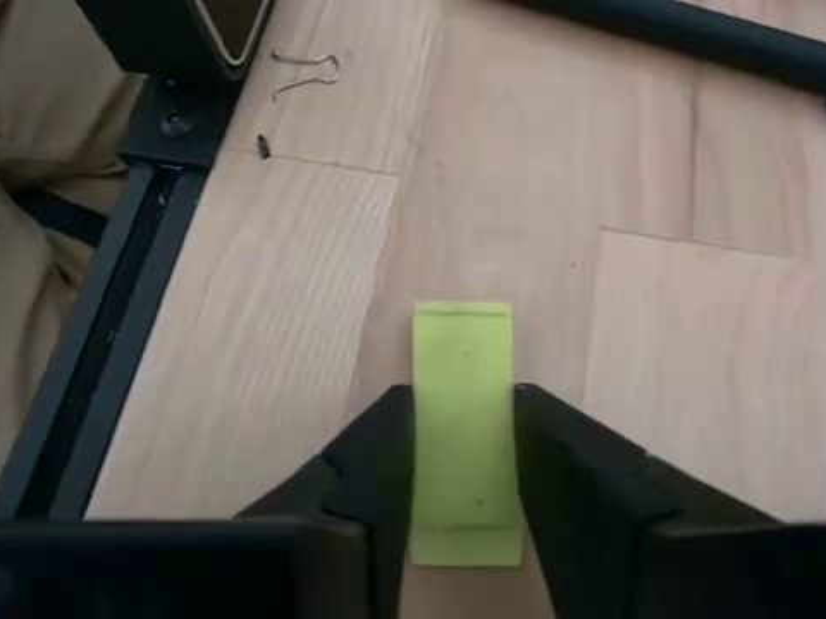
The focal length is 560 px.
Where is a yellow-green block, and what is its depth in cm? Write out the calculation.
Pixel: (467, 429)
Opposite edges: (467, 301), (467, 566)
Apparent span = 566 - 301 = 265 px
Actual span: about 4.8 cm
Distance = focal length * actual span / apparent span = 560 * 4.8 / 265 = 10.1 cm
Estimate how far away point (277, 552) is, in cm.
3.5
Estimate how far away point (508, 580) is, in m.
0.097
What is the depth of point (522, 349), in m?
0.110
